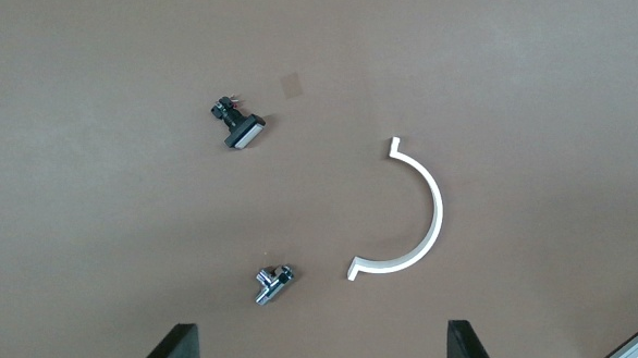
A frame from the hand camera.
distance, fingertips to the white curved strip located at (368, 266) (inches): 16
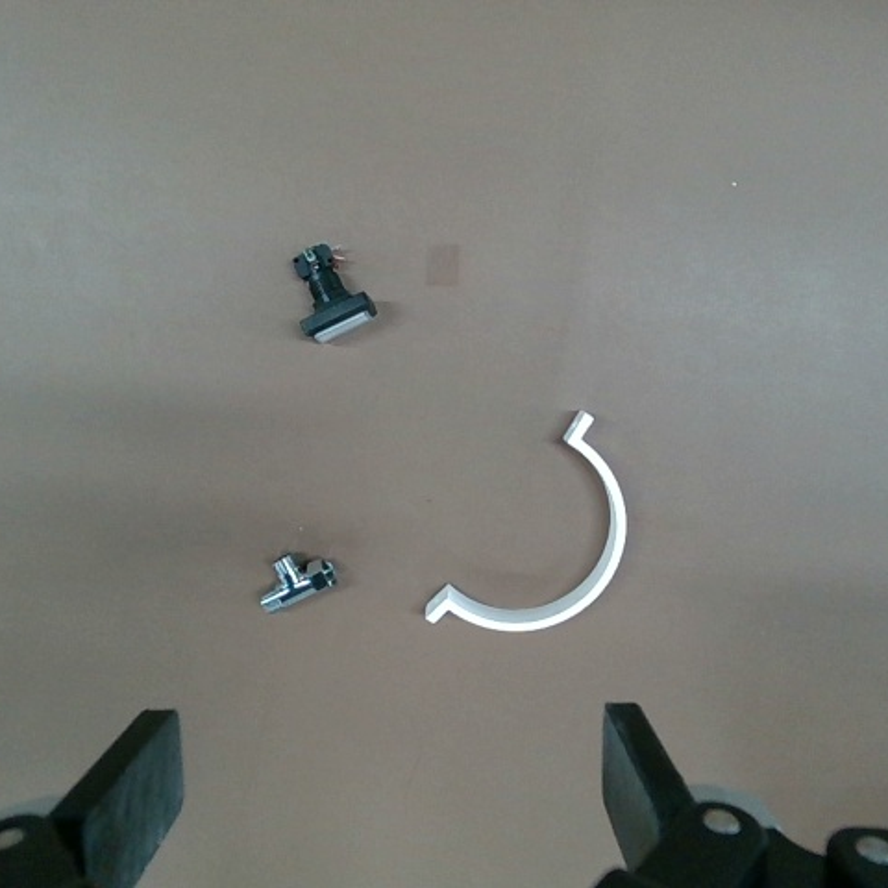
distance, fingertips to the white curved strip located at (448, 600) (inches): 15
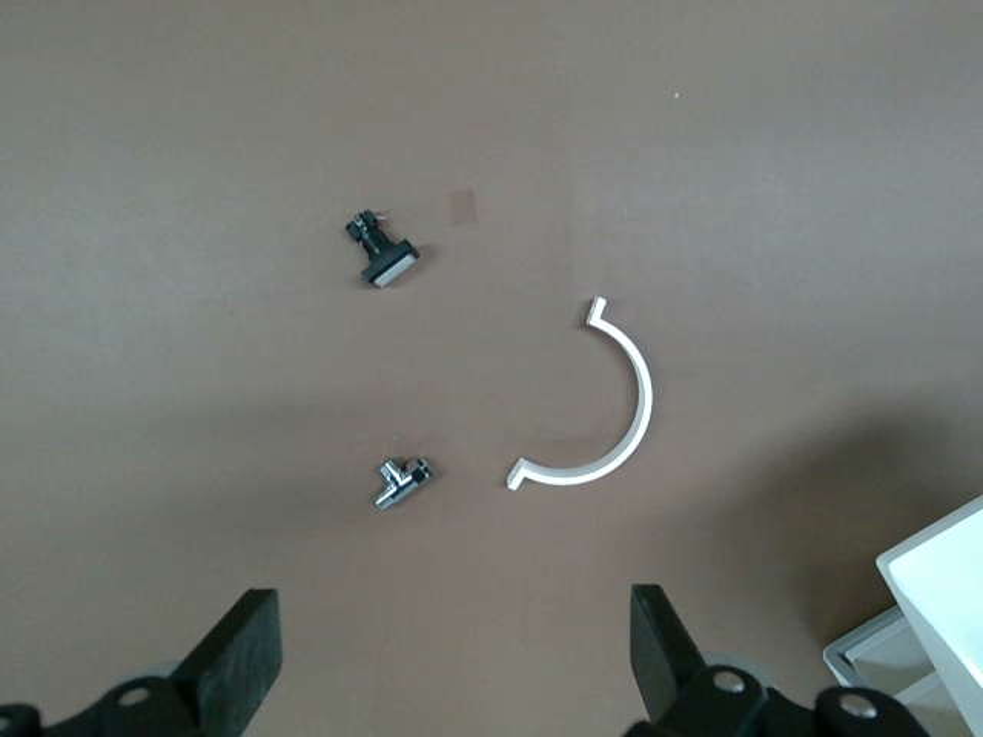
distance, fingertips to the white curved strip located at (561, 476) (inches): 16
